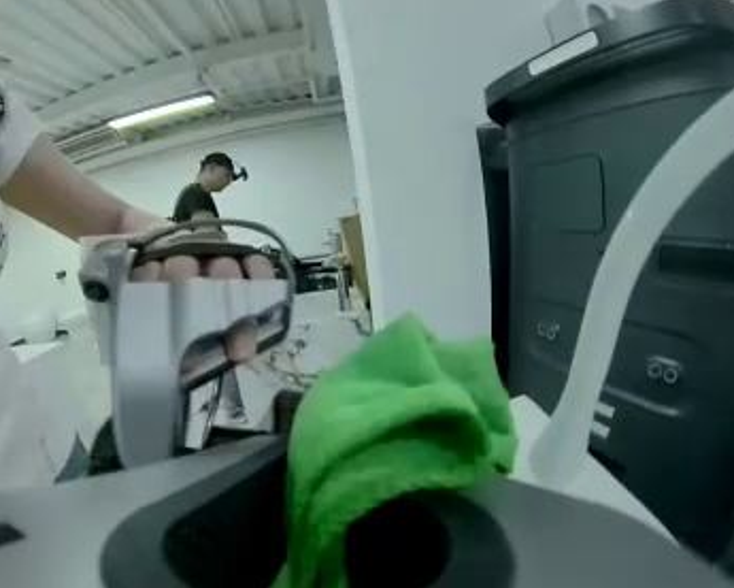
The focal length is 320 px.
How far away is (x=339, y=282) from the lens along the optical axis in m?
1.155

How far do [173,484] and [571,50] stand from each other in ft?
1.918

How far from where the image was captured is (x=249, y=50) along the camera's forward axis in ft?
7.111

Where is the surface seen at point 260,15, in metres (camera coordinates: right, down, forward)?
(-0.756, -2.151, 1.900)

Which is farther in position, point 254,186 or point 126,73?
point 254,186

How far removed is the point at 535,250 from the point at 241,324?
2.004 ft

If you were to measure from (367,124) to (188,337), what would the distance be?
587 mm

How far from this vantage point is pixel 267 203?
3.431 metres

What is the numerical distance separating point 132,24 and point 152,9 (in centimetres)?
24.8

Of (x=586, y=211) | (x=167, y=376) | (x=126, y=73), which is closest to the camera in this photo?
(x=167, y=376)

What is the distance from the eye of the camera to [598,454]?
1.624 ft

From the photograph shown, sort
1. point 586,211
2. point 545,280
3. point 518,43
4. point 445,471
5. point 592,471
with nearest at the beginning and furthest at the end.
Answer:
point 445,471 < point 592,471 < point 586,211 < point 545,280 < point 518,43

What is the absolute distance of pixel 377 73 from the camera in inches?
22.15

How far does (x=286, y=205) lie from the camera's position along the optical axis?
345.9 cm

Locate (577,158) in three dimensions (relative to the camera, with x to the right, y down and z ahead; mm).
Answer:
(348, -215, 462)

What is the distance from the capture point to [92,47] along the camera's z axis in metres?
1.561

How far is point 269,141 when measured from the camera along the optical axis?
3.316m

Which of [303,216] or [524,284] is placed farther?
[303,216]

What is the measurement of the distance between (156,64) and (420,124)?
293.9 centimetres

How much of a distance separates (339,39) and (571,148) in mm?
528

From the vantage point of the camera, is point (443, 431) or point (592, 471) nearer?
point (443, 431)

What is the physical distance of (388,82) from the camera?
569mm

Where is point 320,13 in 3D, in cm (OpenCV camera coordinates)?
(-27.0, -196.7, 179.5)
